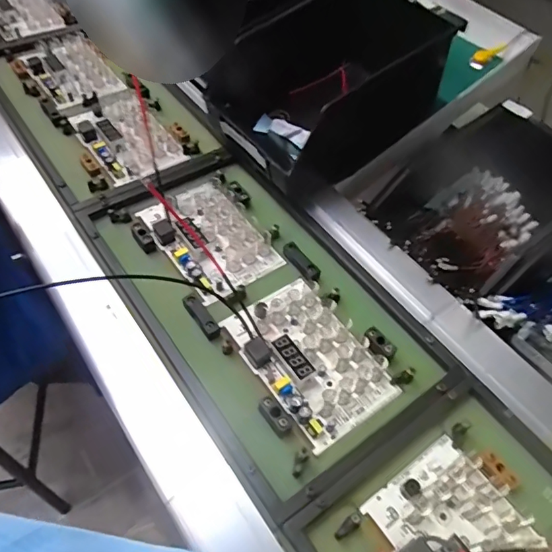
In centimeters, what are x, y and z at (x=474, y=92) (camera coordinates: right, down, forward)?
(23.1, -21.3, 56.3)

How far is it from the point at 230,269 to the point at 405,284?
16.6 cm

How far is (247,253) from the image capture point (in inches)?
18.30

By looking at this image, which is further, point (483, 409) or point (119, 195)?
point (119, 195)

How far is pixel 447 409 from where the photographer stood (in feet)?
1.245

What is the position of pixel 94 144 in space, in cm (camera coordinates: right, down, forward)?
(-20.2, -14.7, 54.0)

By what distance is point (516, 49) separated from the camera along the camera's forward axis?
58.8 centimetres

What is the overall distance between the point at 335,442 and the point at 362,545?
0.070m

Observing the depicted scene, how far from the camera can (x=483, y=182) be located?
620mm

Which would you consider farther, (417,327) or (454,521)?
(417,327)

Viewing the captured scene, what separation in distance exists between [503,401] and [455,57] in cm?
43.6

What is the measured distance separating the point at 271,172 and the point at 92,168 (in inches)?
7.76

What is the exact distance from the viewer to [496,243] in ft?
1.894

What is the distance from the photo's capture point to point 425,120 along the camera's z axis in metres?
0.553

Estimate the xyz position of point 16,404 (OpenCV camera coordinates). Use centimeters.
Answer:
(-57.8, 28.7, 108.0)

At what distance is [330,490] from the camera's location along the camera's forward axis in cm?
33.3

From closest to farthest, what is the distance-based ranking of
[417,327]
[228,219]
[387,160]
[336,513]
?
[336,513] → [417,327] → [228,219] → [387,160]

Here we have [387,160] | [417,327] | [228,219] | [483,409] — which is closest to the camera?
[483,409]

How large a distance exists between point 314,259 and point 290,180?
0.269ft

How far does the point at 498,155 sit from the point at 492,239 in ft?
0.380

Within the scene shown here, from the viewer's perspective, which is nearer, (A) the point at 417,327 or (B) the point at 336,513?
(B) the point at 336,513

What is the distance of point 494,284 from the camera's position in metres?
0.458

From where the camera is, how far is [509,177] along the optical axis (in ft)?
2.063
